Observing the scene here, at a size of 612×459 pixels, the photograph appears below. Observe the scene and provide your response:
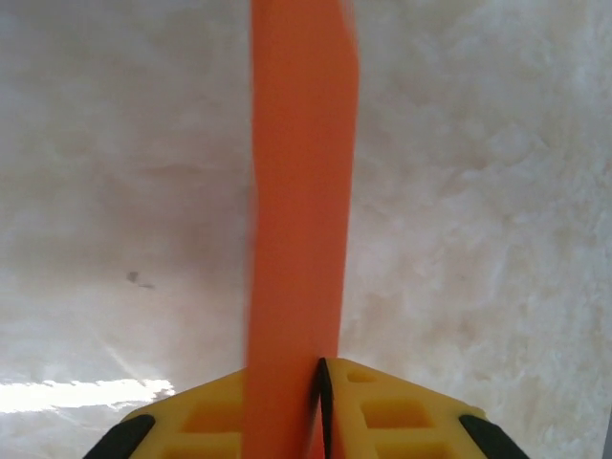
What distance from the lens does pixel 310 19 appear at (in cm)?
17.4

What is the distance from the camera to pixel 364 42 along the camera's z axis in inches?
7.53

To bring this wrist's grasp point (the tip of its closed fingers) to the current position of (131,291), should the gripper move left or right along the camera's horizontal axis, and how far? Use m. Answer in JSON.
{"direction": "left", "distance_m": 0.071}

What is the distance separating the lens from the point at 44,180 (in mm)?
132

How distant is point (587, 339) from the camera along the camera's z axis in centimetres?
35.4

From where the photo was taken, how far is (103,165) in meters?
0.140

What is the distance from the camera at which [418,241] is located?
22.7cm

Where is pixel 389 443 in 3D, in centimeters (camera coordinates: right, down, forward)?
(1.3, 3.2, 5.7)

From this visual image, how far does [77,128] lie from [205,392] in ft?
0.369

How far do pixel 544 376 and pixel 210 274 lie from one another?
0.312 metres

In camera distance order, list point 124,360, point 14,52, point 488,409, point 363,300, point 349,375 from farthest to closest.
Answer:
point 488,409
point 363,300
point 124,360
point 14,52
point 349,375

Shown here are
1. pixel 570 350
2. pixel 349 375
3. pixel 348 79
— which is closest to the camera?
pixel 349 375

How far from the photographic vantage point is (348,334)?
0.208 meters

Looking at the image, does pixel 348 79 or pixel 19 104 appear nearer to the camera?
pixel 19 104

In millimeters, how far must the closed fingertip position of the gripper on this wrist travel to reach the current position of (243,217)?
93

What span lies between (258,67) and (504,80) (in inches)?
7.00

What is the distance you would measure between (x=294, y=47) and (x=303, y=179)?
0.060 m

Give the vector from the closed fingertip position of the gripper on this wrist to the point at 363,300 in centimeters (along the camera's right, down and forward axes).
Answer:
(3.2, 0.2, 11.8)

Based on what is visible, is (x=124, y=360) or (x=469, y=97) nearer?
(x=124, y=360)

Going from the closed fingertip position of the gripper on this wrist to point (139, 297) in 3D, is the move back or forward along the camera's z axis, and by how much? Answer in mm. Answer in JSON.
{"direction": "forward", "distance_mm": 59}

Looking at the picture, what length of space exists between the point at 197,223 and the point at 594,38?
0.344 m

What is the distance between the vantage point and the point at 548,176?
0.948ft

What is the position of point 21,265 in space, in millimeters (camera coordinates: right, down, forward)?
(-101, 11, 131)

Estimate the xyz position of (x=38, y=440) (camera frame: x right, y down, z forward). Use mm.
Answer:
(-101, 78, 140)

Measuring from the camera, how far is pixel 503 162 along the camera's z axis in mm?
259

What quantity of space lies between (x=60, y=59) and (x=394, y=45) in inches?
6.15

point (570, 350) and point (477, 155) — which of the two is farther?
point (570, 350)
